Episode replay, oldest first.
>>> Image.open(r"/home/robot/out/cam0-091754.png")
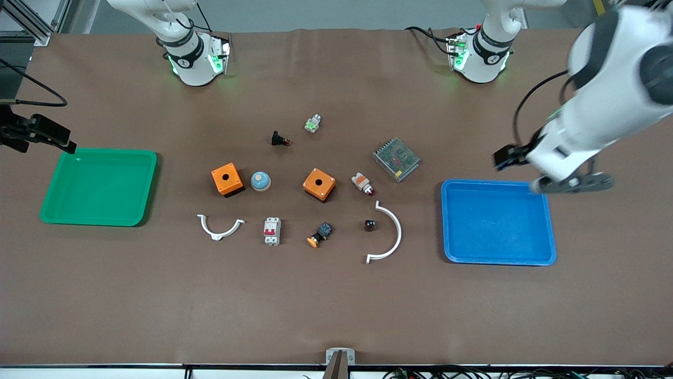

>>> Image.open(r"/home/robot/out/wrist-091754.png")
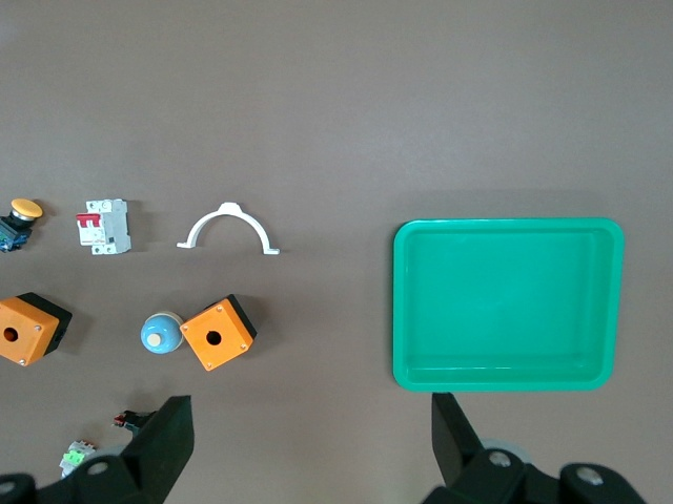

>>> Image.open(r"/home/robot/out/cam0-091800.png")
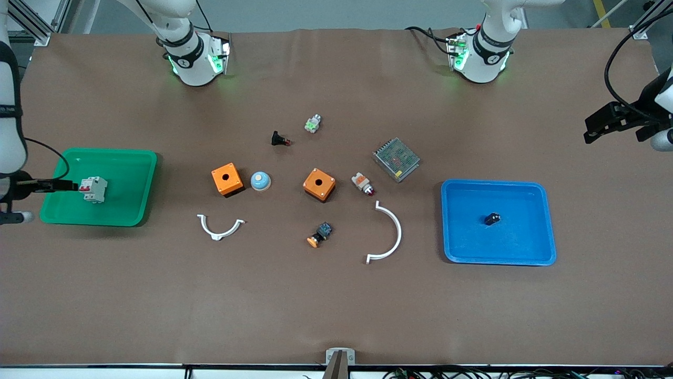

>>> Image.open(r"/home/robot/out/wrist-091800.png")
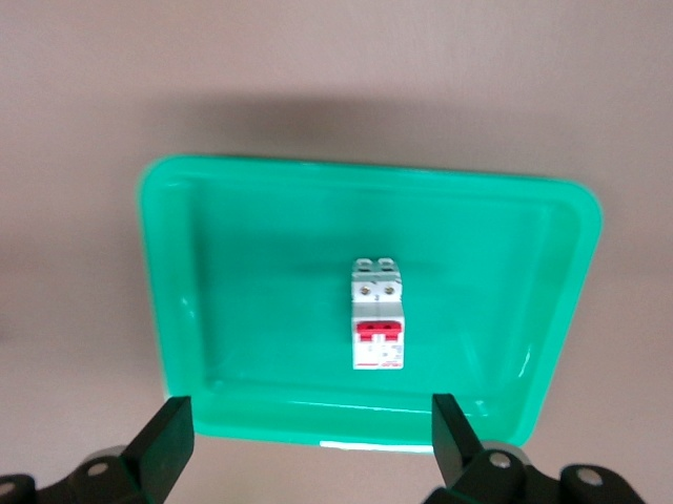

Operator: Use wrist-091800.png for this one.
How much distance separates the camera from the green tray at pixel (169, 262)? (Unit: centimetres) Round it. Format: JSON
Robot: {"estimate_cm": 32}
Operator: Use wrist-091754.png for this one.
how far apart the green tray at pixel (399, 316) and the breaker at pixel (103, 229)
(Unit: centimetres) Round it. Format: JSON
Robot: {"estimate_cm": 44}
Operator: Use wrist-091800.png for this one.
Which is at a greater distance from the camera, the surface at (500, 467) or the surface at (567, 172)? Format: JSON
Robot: {"estimate": "surface at (567, 172)"}
